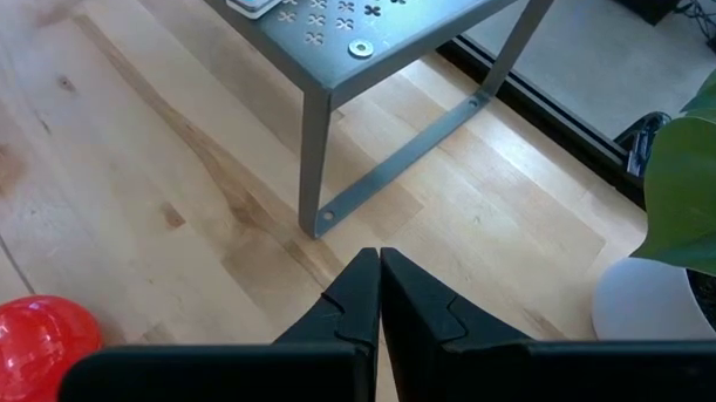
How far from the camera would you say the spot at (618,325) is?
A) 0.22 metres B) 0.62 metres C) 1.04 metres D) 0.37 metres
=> A
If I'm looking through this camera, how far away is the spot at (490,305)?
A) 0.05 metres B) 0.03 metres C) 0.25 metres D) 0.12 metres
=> C
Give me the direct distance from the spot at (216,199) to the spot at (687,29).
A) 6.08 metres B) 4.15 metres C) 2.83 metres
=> C
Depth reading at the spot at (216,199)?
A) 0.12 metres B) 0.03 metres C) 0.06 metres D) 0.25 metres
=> D
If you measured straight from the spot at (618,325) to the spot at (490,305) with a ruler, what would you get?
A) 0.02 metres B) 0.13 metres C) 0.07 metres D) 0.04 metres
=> C
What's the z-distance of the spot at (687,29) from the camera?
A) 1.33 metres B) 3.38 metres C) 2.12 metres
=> C
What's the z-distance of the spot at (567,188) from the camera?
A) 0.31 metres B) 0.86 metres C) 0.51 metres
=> A
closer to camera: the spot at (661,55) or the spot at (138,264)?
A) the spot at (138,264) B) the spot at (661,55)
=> A
